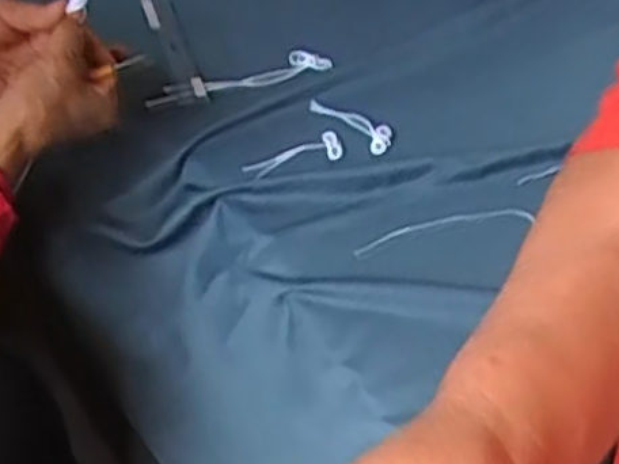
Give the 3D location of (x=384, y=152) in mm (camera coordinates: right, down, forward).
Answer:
(64, -68, 799)

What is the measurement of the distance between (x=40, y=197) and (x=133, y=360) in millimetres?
159

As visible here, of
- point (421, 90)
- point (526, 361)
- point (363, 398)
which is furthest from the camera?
point (421, 90)

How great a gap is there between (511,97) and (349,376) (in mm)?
319

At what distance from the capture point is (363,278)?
2.345 ft

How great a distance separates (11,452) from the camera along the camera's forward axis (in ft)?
2.08

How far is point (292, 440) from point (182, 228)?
0.19 metres

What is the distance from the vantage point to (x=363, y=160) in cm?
79.1

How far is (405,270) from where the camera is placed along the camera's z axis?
2.366 ft

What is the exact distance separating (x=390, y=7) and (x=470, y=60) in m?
0.10

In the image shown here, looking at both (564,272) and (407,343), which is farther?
(407,343)

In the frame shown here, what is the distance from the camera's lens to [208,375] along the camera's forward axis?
777 millimetres

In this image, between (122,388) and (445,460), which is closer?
(445,460)

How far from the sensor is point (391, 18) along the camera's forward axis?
2.917 feet

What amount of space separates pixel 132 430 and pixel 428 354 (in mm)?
274

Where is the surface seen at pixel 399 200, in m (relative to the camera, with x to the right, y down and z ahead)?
(0.073, -0.026, 0.764)

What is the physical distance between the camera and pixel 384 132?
2.642ft

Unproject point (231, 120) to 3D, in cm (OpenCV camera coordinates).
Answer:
(-6.6, -9.5, 79.0)

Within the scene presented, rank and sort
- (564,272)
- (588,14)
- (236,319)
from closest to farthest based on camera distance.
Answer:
(564,272) → (236,319) → (588,14)

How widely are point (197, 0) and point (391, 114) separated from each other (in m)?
0.22

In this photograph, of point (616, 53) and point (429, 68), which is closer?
point (429, 68)

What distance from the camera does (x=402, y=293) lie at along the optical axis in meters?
0.71

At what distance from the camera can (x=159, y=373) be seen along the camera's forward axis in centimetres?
78.7
